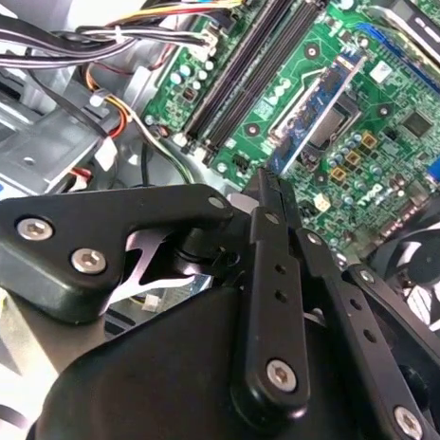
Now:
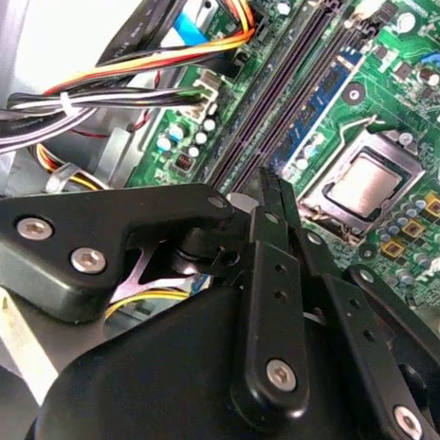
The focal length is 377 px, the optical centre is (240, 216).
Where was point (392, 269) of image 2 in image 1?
[338, 193]
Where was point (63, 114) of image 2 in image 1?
[114, 41]
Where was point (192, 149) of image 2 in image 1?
[195, 83]
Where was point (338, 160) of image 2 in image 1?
[299, 100]
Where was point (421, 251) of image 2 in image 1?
[360, 179]
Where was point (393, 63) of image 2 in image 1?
[339, 30]
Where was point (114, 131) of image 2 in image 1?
[138, 69]
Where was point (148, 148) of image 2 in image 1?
[162, 84]
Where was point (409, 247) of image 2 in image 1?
[351, 175]
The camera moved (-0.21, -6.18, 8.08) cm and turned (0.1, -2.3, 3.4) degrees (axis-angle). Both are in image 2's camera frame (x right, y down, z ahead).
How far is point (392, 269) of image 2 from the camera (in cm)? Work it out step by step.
In image 1: (338, 193)
Lens distortion: small
Corrected for the turn = (338, 193) rotated by (-0.1, 2.3, -3.4) degrees = (353, 187)
Shift in y = 187 - 269 = -82 px
Pixels from centre = 187 - 216 = -29 px
Depth = (focal length * move down - pixels from centre * move ahead) / shift = (377 * (-6.18) - (-29) * 8.08) / (-82) = (-2329.86 - (-234.32)) / (-82) = -2095.54 / (-82) = 25.6 cm
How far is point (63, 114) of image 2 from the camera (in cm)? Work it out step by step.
In image 1: (114, 41)
Lens distortion: small
Corrected for the turn = (114, 41) rotated by (-0.1, 2.3, -3.4) degrees = (121, 51)
Shift in y = 51 - 114 = -63 px
Pixels from centre = 51 - 216 = -165 px
Depth = (focal length * move down - pixels from centre * move ahead) / shift = (377 * (-6.18) - (-165) * 8.08) / (-63) = (-2329.86 - (-1333.2)) / (-63) = -996.66 / (-63) = 15.8 cm
